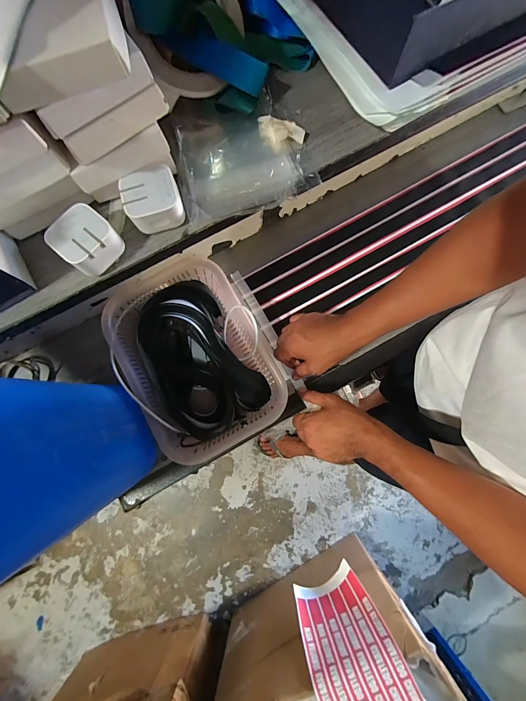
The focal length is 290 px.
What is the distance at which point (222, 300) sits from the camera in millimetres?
534

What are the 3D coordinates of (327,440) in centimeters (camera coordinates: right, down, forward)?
(9.6, 13.5, 44.0)

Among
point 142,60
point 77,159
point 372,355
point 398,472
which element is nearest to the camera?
point 142,60

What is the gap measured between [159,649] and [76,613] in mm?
406

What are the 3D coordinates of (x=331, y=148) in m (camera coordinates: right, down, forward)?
(0.065, -0.192, 0.279)

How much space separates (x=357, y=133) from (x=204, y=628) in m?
1.531

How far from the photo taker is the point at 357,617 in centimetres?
78.1

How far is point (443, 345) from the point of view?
46.8 cm

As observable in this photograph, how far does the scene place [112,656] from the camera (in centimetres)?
98.3

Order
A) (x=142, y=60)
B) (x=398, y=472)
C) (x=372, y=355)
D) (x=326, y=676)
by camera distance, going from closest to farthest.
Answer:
1. (x=142, y=60)
2. (x=398, y=472)
3. (x=372, y=355)
4. (x=326, y=676)

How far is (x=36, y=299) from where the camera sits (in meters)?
0.259

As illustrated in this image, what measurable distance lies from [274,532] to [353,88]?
1.361 metres

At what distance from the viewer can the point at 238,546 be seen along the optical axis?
1201 millimetres

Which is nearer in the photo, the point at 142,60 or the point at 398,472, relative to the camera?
the point at 142,60

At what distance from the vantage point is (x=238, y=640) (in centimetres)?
98.2

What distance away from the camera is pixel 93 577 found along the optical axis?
1168 millimetres

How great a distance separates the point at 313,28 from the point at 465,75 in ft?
0.496

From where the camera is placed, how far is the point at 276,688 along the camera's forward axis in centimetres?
68.1

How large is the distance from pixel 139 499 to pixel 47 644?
1.194 meters

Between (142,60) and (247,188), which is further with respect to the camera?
(247,188)

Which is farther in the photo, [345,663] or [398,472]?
[345,663]

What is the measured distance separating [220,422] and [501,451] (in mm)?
363

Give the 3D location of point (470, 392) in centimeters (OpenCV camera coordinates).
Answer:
(24.8, 5.1, 35.1)
